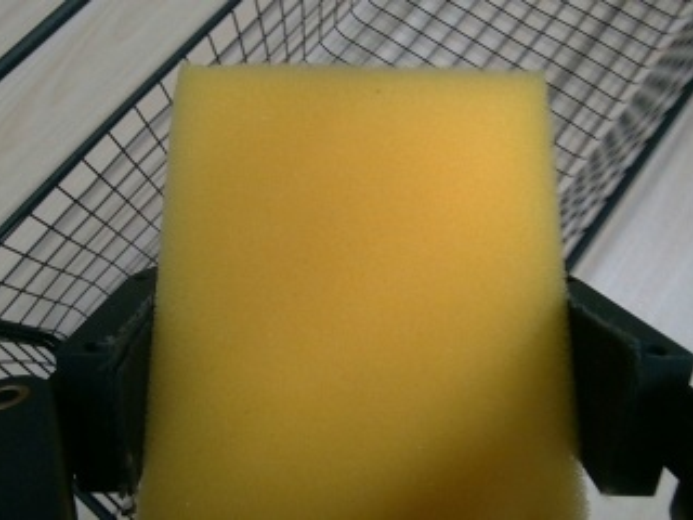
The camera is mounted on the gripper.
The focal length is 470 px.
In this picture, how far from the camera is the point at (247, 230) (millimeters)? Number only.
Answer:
73
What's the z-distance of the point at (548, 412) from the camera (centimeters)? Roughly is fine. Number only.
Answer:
8
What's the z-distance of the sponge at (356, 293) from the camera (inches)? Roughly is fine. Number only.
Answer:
3
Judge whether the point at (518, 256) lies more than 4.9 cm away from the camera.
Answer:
Yes.
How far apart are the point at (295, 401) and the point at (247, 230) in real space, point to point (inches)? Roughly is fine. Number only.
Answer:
1
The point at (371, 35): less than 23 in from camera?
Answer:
Yes.
